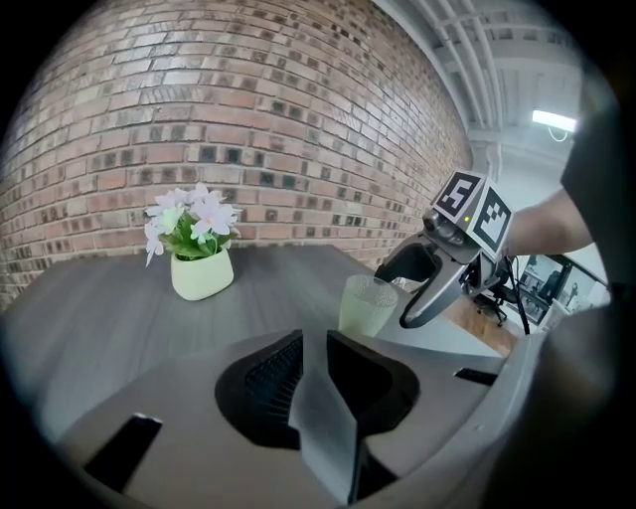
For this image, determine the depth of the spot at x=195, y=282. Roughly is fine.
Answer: 22 centimeters
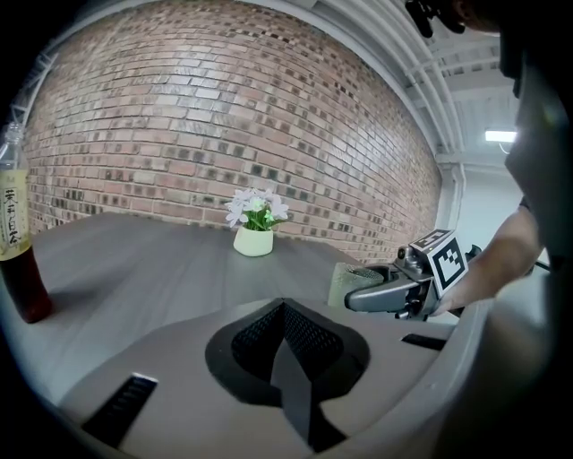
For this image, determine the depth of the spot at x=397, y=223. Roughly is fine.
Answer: 115 centimeters
